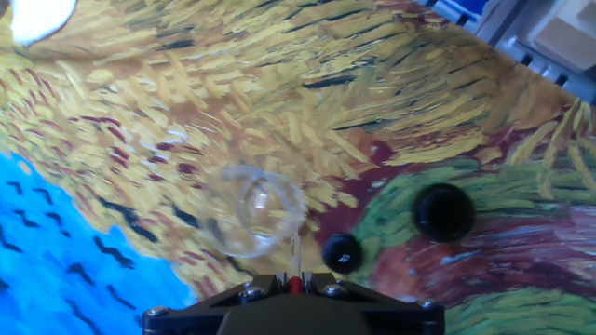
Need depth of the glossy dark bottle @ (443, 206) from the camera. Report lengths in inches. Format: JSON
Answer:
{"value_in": 14.3}
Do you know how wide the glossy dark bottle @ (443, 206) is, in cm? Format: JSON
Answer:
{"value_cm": 5.1}
